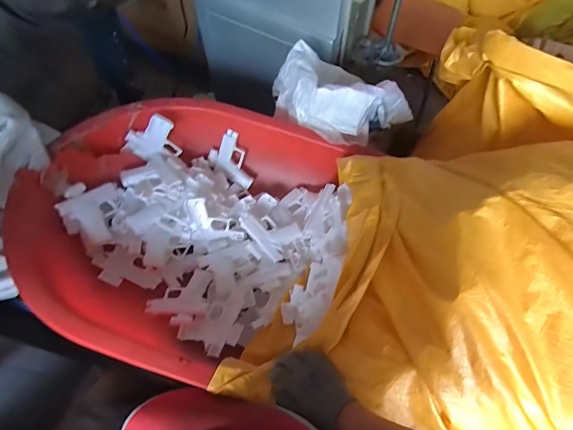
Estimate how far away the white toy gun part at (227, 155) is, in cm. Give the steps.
Edges: (211, 149), (252, 183)
Physical span ≈ 13.7 cm
Span in the image = sqrt((252 - 211)^2 + (183 - 149)^2) = 53 px
Focal length ≈ 340 px
Distance = focal length * physical span / span in the image = 340 * 13.7 / 53 = 87.9 cm
